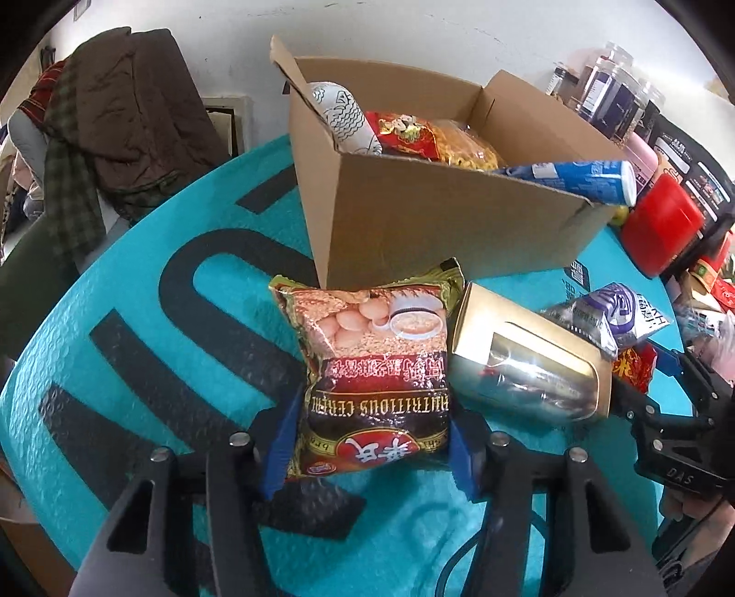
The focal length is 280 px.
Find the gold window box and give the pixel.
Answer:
(528, 363)

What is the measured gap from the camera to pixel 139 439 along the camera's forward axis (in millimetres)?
91

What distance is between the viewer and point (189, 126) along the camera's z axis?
486mm

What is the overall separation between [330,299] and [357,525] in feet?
0.322

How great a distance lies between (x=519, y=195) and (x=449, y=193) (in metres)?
0.037

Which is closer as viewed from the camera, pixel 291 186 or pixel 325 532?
pixel 325 532

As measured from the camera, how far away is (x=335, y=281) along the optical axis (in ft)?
0.465

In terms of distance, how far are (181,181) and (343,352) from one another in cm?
68.5

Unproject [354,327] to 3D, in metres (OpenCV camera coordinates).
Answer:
(-0.004, 0.006, 0.094)

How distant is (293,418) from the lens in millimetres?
90

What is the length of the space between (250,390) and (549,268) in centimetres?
23.9

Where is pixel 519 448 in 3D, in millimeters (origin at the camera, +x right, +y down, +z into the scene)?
(45, 41, 68)

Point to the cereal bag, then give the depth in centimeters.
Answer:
(372, 363), 8.9 centimeters

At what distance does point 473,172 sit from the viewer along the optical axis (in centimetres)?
9.2

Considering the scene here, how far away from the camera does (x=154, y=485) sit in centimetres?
4.7

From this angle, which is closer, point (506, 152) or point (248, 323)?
point (248, 323)

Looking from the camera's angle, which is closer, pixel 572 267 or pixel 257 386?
pixel 257 386

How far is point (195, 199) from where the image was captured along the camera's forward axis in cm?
17.5

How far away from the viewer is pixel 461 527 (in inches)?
3.94
